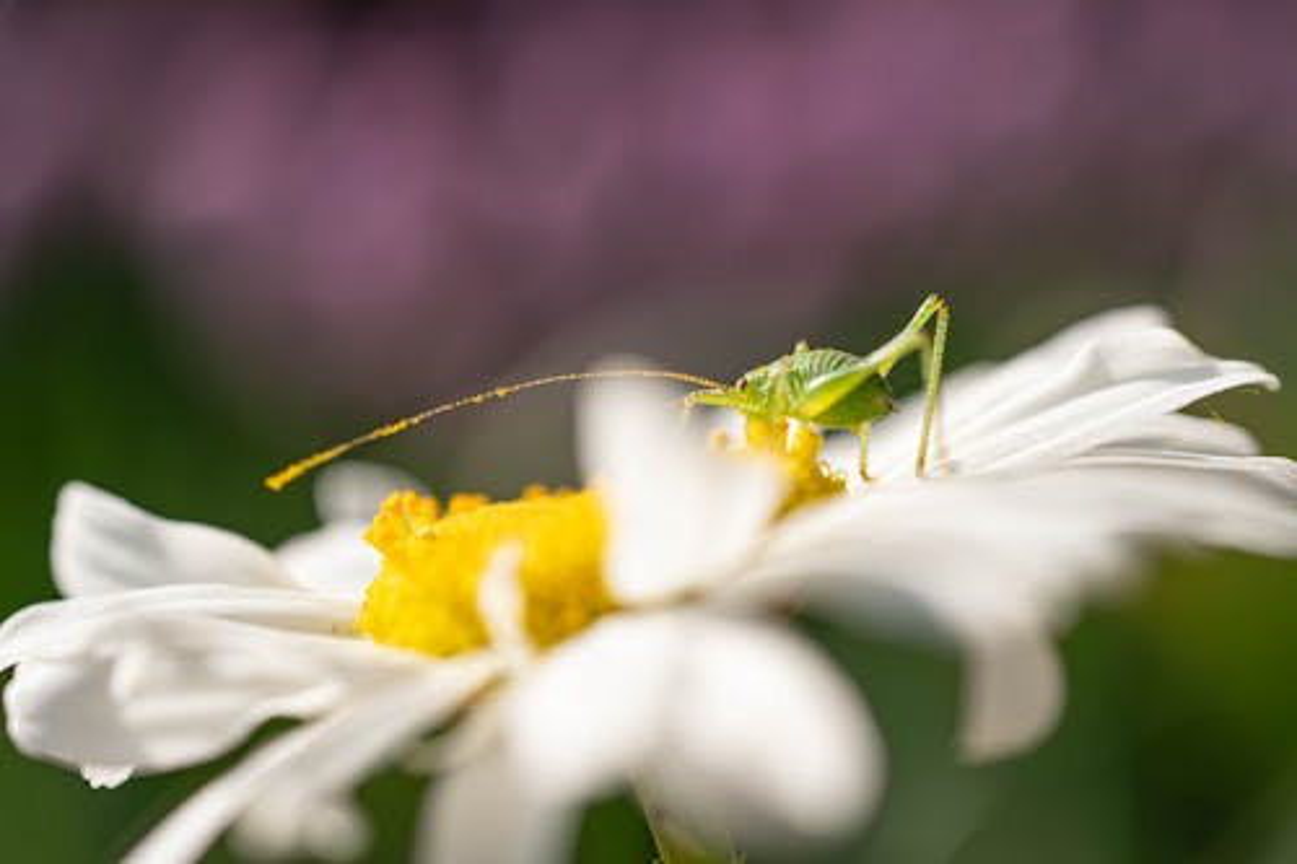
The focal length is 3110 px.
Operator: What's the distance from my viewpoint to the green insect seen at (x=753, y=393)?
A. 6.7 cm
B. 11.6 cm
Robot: B
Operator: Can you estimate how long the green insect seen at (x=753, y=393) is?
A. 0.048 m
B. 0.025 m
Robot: B
